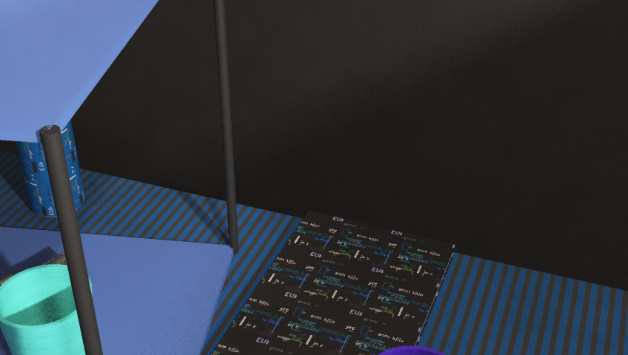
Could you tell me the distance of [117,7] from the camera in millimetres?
470

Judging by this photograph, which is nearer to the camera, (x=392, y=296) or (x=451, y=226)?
(x=392, y=296)

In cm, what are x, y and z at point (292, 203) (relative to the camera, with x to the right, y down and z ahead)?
(-3.1, 3.9, 123.8)

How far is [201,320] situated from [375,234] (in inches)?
7.45

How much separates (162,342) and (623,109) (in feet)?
2.007

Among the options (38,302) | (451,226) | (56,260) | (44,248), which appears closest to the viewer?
(38,302)

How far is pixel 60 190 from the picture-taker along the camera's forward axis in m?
0.369

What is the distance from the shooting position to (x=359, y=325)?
2.263ft

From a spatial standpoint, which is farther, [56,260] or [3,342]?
[56,260]

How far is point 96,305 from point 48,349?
0.506ft

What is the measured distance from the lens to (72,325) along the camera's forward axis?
56.1cm

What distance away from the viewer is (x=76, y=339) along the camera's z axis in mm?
572

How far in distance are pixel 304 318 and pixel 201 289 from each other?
0.099 m

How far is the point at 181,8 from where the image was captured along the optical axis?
1127 mm

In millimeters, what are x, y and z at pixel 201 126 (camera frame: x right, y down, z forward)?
(-164, -74, 1222)

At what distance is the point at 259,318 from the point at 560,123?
509 mm

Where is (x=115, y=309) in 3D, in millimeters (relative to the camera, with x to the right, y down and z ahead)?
(-169, 112, 711)

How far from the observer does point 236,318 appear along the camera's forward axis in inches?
27.42

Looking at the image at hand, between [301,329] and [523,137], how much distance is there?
1.595ft

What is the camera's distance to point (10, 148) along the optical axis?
54.71 inches

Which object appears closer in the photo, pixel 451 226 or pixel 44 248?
pixel 44 248

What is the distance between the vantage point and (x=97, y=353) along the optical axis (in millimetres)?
426

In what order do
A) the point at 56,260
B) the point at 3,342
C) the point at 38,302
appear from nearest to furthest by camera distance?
the point at 38,302
the point at 3,342
the point at 56,260
